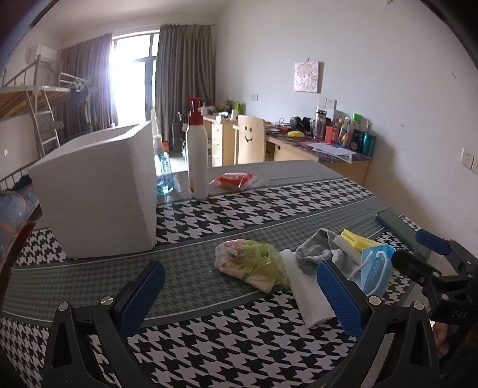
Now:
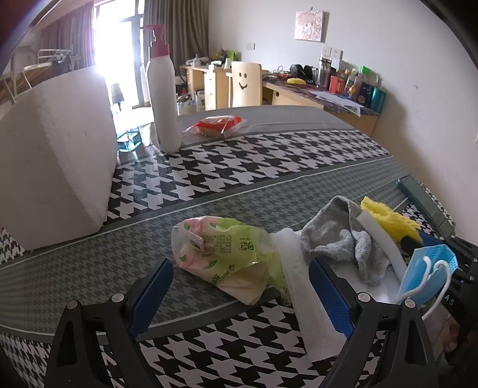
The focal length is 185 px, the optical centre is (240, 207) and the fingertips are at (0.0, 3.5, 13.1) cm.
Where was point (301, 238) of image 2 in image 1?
[296, 253]
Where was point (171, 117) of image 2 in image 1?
[203, 173]
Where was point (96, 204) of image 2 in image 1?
[152, 230]
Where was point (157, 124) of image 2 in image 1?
[192, 176]
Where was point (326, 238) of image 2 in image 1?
[312, 254]
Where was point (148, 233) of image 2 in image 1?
[193, 252]
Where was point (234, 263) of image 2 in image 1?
[257, 264]
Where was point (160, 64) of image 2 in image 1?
[197, 131]
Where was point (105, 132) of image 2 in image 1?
[154, 176]
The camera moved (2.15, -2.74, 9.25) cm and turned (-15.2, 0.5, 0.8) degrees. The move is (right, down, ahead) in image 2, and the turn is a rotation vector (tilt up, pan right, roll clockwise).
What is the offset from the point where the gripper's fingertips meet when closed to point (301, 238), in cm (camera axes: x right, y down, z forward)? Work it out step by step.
Same point in image 1: (296, 253)
Lens distortion: too large to triangulate
Depth by eye ≈ 14.0 cm
Right of the camera ≈ 4.9 cm
Down from the camera ≈ 2.4 cm
Offset = (right, down, depth) − fingertips = (4.9, 2.4, 14.0) − (0.0, 3.5, 13.1) = (4.9, -1.1, 0.9) cm
Between the fingers? maybe
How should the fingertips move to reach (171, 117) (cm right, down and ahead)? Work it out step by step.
Same point in image 1: (203, 173)
Lens distortion: too large to triangulate
Depth by eye ≈ 21.6 cm
Right of the camera ≈ -9.4 cm
Down from the camera ≈ -12.3 cm
Offset = (right, down, depth) − fingertips = (-9.4, -12.3, 21.6) − (0.0, 3.5, 13.1) = (-9.4, -15.8, 8.5) cm
Between the fingers? no
